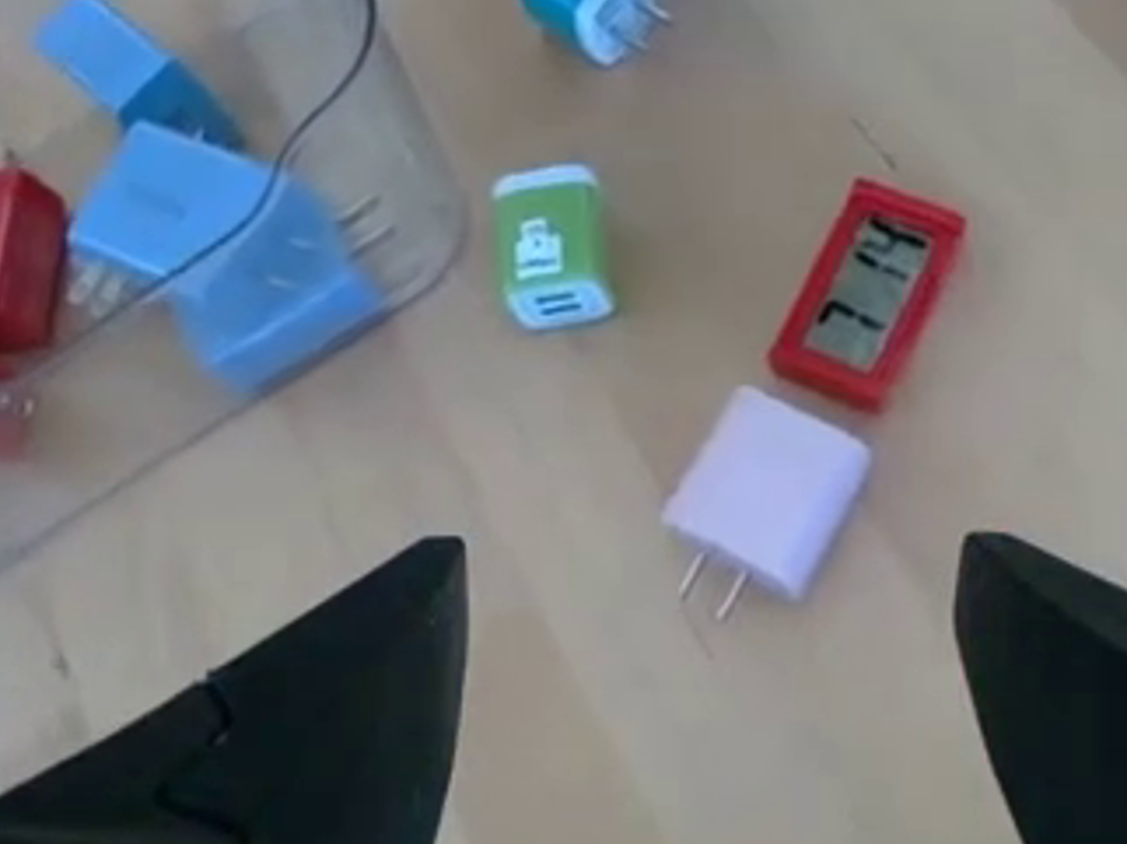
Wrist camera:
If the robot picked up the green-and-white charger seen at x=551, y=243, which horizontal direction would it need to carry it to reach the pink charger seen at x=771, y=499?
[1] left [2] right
[2]
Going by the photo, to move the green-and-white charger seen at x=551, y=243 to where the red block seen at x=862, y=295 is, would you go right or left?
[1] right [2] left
[1]
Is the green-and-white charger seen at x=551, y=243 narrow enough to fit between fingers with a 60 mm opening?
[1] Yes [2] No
[1]
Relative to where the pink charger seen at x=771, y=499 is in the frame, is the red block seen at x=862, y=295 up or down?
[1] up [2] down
[1]
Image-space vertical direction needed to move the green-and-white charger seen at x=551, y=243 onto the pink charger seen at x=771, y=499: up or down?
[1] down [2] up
[1]
